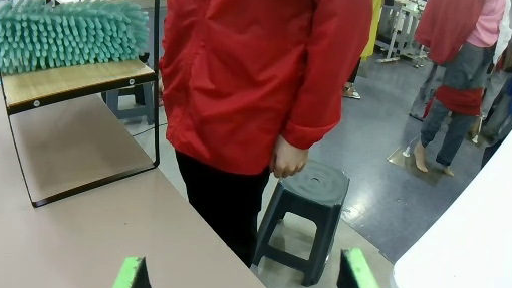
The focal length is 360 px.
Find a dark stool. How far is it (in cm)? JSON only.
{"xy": [304, 208], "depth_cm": 126.2}
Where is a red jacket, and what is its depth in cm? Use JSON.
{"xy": [269, 38], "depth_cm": 55.7}
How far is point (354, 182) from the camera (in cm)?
203.6
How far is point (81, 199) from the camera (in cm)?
49.2
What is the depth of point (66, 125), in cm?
64.8
